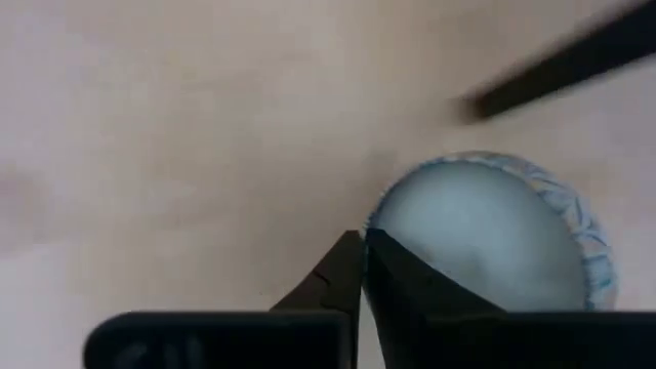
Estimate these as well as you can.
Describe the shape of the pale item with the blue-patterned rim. Round
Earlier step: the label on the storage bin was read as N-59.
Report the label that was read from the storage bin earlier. N-59
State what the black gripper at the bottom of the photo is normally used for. It is normally used for grasping and holding objects.
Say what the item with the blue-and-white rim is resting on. It is resting on a pale beige surface.
The pale round dish at <492, 241> to the point at <527, 51>, how far, in centimetres? Tell me briefly. About 7.5 cm apart.
Roughly how far is the point at <339, 22> from the point at <485, 87> in the actual scene, in centimetres? Answer in a sentence. The distance is about 6.1 cm.
